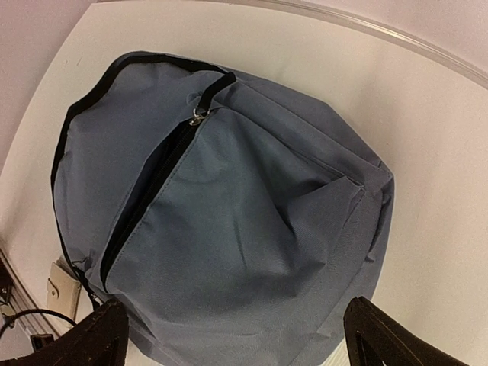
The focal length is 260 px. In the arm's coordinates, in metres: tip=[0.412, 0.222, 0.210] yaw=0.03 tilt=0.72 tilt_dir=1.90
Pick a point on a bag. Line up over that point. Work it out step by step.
Bag: pixel (223, 205)
Where the gripper would land: (275, 278)
Error right in the picture ≈ -0.039 m
Error up in the picture ≈ 0.057 m
Picture right, in the arm's axes = (cos(yaw), sin(yaw)) = (cos(0.03), sin(0.03)) = (1.000, 0.030)
Picture up, in the arm's axes = (-sin(yaw), cos(yaw)) = (-0.030, 1.000)
Move = error right · picture right + error up · picture up = -0.039 · (1.000, 0.030) + 0.057 · (-0.030, 1.000) = (-0.041, 0.056) m
Goal = tip + move = (0.412, 0.222) + (-0.041, 0.056) = (0.371, 0.278) m
Length of the move = √((-0.041)² + 0.056²) = 0.069 m
Already lined up (within 0.02 m)? 0.069 ≥ 0.02, so no
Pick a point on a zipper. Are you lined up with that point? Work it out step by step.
Zipper: pixel (185, 131)
Where the gripper would land: (275, 278)
Error right in the picture ≈ -0.068 m
Error up in the picture ≈ 0.117 m
Picture right, in the arm's axes = (cos(yaw), sin(yaw)) = (cos(0.03), sin(0.03)) = (1.000, 0.030)
Picture up, in the arm's axes = (-sin(yaw), cos(yaw)) = (-0.030, 1.000)
Move = error right · picture right + error up · picture up = -0.068 · (1.000, 0.030) + 0.117 · (-0.030, 1.000) = (-0.072, 0.115) m
Goal = tip + move = (0.412, 0.222) + (-0.072, 0.115) = (0.340, 0.337) m
Length of the move = √((-0.072)² + 0.115²) = 0.136 m
Lined up (within 0.02 m)? 0.136 ≥ 0.02, so no
